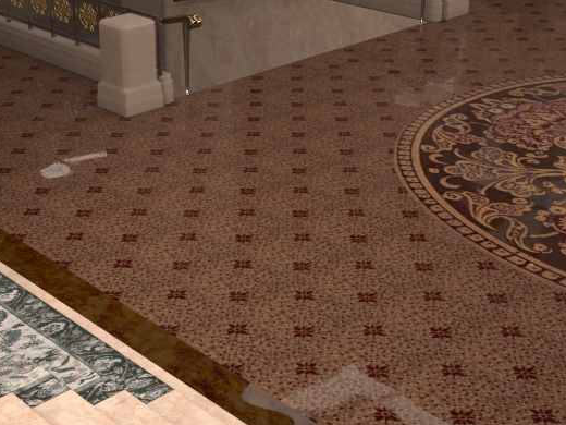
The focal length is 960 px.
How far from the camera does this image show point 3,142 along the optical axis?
8085 millimetres

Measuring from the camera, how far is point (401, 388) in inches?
200

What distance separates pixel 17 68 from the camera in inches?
393

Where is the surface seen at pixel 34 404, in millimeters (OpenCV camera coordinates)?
(-1090, 843, 4094)

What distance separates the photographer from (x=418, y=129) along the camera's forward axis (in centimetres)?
858

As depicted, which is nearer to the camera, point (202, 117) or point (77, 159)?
point (77, 159)

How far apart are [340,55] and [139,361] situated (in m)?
6.06

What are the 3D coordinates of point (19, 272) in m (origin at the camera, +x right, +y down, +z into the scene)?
(-1.70, 0.39, 6.05)

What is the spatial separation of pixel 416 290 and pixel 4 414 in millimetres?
2968

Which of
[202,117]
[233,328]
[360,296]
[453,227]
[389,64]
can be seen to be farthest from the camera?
[389,64]

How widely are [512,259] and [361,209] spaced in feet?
3.79

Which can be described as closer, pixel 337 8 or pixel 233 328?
pixel 233 328

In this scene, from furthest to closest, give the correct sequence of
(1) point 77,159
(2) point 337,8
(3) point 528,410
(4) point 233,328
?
(2) point 337,8 > (1) point 77,159 > (4) point 233,328 > (3) point 528,410

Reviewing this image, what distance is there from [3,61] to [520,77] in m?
5.36

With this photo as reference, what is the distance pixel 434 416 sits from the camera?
16.0 feet

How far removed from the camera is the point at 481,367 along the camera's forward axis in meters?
5.29

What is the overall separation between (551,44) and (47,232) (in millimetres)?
6662

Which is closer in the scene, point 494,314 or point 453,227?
point 494,314

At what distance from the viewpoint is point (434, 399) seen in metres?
5.01

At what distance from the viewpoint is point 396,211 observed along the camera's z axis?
23.1 feet

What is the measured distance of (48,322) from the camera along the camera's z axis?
5261mm

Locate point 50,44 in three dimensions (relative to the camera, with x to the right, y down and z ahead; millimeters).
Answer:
(-2454, -1778, 10053)

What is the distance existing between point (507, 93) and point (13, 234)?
16.9ft
